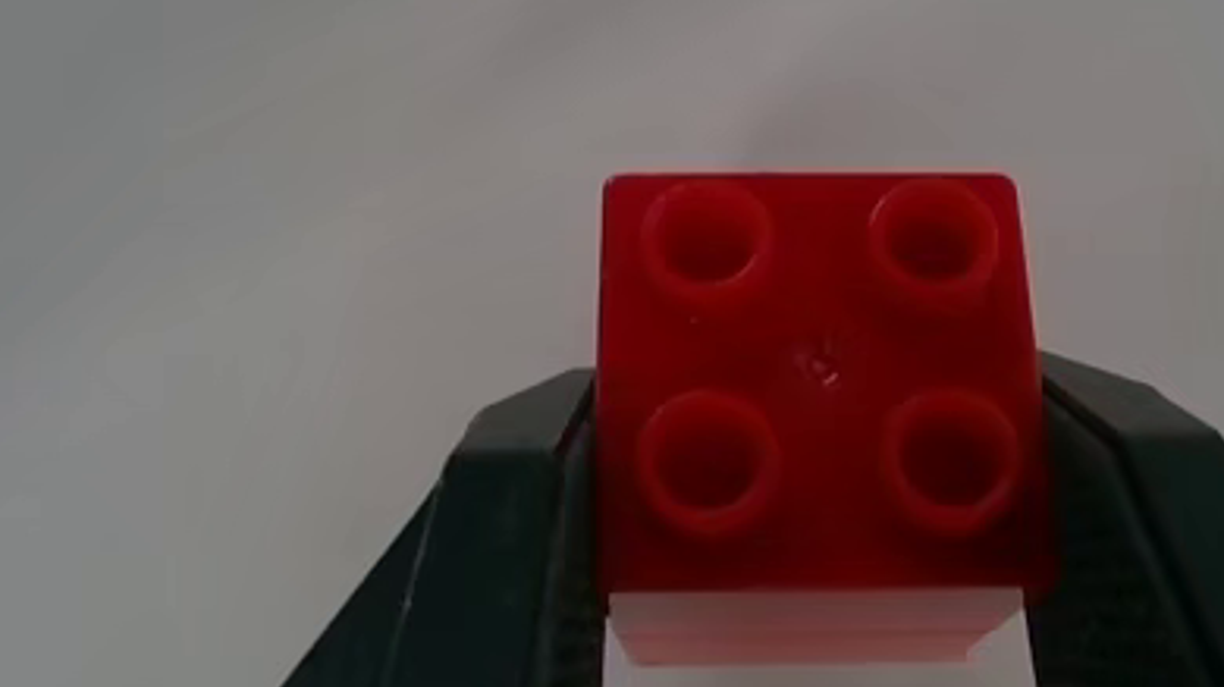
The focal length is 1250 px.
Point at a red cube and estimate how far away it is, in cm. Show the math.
Pixel: (817, 349)
Edges: (597, 417), (1040, 417)
Apparent size = 1040 - 597 = 443 px
True size: about 3.0 cm
Distance from the camera = focal length * true size / apparent size = 1250 * 3.0 / 443 = 8.5 cm
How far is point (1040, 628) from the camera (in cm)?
8.7
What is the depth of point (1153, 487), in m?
0.070
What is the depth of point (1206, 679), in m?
0.061
